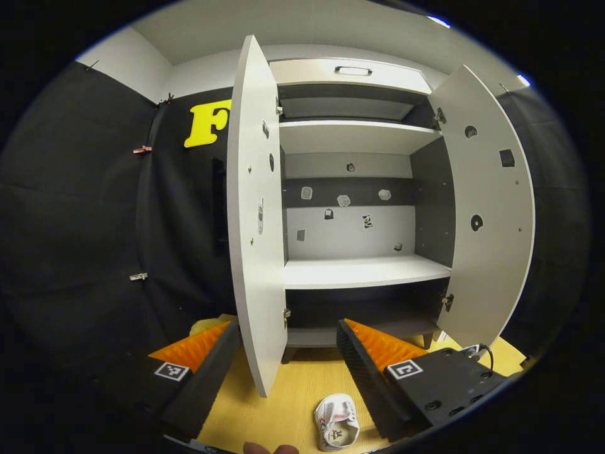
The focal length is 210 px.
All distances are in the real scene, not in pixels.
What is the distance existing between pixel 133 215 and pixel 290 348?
0.945m

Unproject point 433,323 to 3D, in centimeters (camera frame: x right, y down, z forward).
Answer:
(40.0, 32.3, 44.3)

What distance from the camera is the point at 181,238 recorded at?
0.847 metres

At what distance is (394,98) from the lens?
49.7 cm

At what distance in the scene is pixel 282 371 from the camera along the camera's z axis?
1.455 feet

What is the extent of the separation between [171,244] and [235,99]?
90.9cm

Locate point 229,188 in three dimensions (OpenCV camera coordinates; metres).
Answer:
(-0.077, -0.047, 0.198)

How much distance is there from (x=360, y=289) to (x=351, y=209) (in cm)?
34.6

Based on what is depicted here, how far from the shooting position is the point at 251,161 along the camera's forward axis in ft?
0.775

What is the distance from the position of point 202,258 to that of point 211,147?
2.033ft

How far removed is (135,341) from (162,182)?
92.0 cm

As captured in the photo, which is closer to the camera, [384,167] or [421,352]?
[421,352]

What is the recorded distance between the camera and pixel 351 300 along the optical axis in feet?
2.298

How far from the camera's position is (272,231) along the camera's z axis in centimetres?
34.9

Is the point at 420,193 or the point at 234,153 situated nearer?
the point at 234,153

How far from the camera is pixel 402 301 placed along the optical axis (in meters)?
0.633

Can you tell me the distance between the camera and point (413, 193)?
697mm

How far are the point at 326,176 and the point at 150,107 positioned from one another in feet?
3.839

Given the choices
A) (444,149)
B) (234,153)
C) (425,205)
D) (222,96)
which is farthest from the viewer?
(222,96)

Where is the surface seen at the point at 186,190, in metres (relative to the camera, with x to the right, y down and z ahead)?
(-0.556, -0.201, 0.841)

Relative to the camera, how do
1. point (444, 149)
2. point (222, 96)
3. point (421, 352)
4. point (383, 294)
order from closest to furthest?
point (421, 352) → point (444, 149) → point (383, 294) → point (222, 96)

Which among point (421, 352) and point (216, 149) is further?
point (216, 149)

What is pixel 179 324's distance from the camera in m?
0.844
